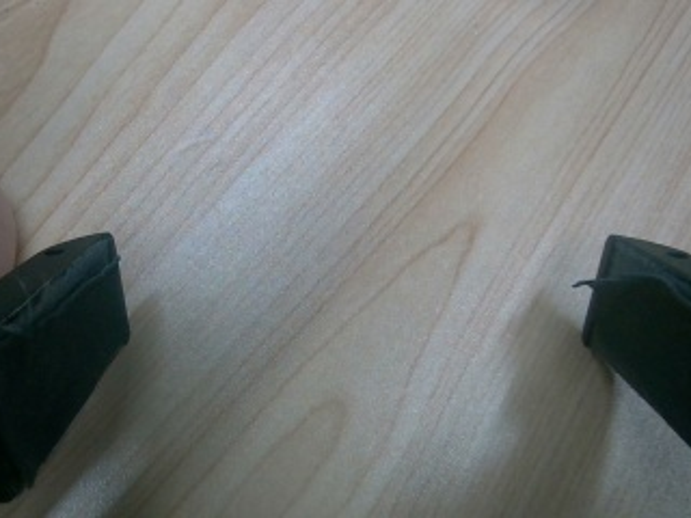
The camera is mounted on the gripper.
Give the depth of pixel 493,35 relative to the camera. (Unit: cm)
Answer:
The depth of pixel 493,35 is 13.1 cm.
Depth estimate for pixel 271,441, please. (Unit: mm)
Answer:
Looking through the camera, pixel 271,441 is about 88 mm away.
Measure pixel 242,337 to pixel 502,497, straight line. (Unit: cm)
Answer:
Measured point to point, pixel 242,337 and pixel 502,497 are 5.8 cm apart.
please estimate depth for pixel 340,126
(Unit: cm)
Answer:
The distance between the lens and pixel 340,126 is 11.7 cm.
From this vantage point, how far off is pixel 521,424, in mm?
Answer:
From where the picture was taken, pixel 521,424 is about 93 mm away.
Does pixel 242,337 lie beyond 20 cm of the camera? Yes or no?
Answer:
No
